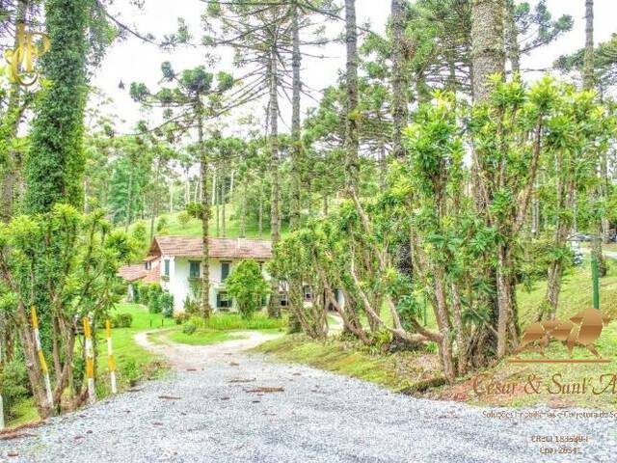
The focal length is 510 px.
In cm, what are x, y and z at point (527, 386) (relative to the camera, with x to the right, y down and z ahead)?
(214, 151, 496)

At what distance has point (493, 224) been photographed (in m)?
5.80

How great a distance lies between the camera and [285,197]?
136 ft

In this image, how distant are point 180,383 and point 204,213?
1365cm

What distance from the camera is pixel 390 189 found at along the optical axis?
25.2 feet

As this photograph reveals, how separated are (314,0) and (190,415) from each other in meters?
15.8

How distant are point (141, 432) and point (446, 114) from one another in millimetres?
4470

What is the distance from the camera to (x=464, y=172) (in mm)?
6172

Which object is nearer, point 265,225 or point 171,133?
point 171,133

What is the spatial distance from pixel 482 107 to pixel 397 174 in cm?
195

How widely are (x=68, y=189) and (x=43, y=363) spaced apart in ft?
17.5

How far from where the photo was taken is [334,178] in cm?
2438

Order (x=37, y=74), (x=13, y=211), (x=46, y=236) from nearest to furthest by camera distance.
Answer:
(x=46, y=236), (x=37, y=74), (x=13, y=211)

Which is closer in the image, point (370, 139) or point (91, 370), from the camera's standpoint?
point (91, 370)

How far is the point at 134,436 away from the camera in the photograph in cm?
434

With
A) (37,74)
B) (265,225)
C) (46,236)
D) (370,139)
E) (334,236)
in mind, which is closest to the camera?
(46,236)

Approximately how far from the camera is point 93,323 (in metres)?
7.02

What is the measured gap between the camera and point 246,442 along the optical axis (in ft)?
13.3

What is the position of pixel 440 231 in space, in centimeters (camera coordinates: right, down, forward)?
(151, -1, 582)

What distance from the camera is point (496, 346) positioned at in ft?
20.0

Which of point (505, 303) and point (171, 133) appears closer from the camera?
point (505, 303)

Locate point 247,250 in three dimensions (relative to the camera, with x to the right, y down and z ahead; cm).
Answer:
(-380, 117, 3156)

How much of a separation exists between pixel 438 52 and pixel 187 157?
15.3m
